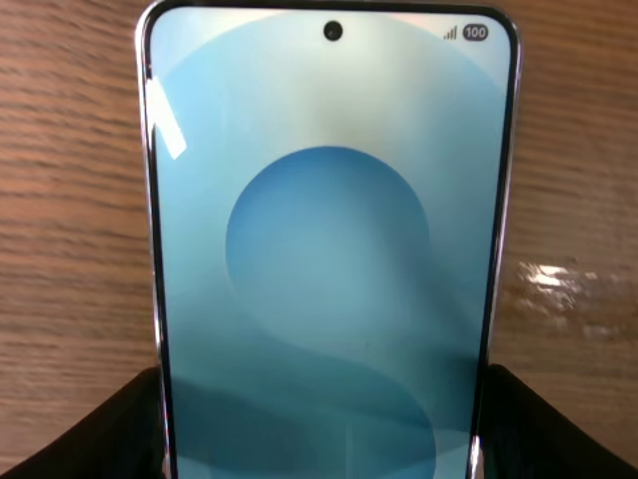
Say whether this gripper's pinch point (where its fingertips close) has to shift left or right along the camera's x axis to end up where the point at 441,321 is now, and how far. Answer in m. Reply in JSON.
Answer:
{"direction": "right", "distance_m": 0.025}

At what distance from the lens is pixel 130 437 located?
2.50 inches

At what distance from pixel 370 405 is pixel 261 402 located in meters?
0.02

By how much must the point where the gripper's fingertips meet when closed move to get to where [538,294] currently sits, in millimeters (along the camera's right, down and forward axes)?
(55, -20, 12)

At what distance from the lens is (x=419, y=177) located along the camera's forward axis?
0.08 m

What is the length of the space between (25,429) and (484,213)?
4.41 inches

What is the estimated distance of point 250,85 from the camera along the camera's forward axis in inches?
3.08

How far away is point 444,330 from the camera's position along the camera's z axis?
88 mm

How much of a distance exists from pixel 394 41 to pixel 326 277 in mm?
45

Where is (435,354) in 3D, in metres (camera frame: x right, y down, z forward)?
(0.024, 0.024, 0.089)

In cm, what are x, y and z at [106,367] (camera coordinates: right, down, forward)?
(-4.8, 2.9, 9.8)

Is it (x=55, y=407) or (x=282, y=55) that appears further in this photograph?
(x=55, y=407)

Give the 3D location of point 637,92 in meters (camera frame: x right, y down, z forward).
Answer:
(0.075, -0.035, 0.100)

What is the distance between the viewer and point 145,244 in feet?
0.31

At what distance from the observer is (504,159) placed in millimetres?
81

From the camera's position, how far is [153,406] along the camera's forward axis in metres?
0.07

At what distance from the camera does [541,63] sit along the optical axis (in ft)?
0.31

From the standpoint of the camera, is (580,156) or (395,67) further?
(580,156)

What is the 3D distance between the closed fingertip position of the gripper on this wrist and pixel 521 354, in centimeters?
5.4

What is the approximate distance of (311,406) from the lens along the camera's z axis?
0.295 ft

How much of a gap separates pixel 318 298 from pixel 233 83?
4.3cm

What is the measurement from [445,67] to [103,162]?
2.77 inches

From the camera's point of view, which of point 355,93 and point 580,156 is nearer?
point 355,93

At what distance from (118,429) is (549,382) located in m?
0.10
